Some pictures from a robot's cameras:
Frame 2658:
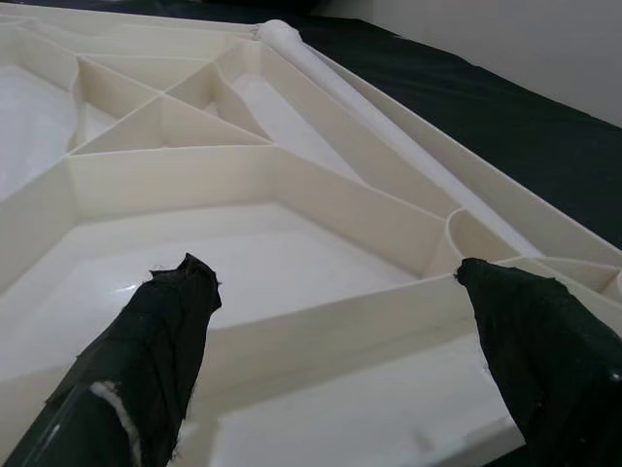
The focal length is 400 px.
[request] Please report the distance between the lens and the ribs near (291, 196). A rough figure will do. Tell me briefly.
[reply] That's 22 centimeters.
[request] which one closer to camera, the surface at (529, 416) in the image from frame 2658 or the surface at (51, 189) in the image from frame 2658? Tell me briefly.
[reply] The surface at (529, 416) in the image from frame 2658 is closest.
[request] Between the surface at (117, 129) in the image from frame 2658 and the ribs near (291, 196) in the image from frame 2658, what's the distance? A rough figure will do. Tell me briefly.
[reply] My estimate is 10 centimeters.
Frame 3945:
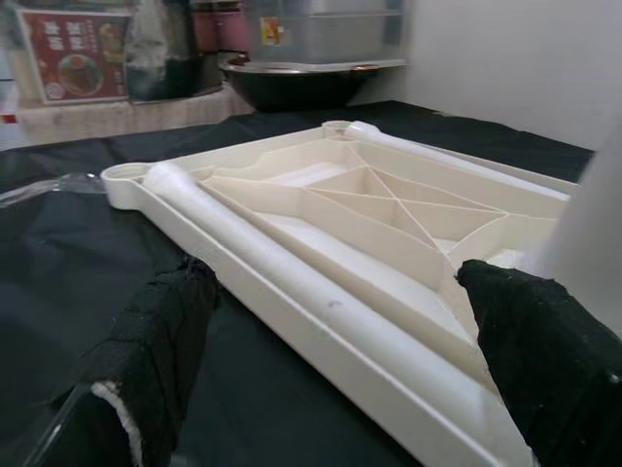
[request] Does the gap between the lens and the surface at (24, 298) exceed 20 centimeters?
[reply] yes
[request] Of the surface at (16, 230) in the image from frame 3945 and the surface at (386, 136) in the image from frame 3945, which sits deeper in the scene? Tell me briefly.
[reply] The surface at (386, 136) in the image from frame 3945 is more distant.
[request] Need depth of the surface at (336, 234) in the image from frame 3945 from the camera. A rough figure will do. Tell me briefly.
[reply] Estimated at 32 centimeters.
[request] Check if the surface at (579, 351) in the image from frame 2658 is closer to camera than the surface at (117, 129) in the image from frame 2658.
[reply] yes
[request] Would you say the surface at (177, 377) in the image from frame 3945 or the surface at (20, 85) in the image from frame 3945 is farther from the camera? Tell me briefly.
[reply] Probably the surface at (20, 85) in the image from frame 3945.
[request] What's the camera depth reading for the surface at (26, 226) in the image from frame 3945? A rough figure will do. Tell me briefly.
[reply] Looks like 35 centimeters.
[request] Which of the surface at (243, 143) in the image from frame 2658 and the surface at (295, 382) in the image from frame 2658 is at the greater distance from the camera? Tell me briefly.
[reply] I think the surface at (243, 143) in the image from frame 2658.
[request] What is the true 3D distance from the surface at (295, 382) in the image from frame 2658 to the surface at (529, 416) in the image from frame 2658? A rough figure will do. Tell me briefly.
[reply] Around 8 centimeters, point to point.
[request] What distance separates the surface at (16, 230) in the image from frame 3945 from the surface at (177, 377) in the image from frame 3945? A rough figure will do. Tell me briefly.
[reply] Roughly 36 centimeters.
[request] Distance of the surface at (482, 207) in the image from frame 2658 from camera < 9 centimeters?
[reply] no
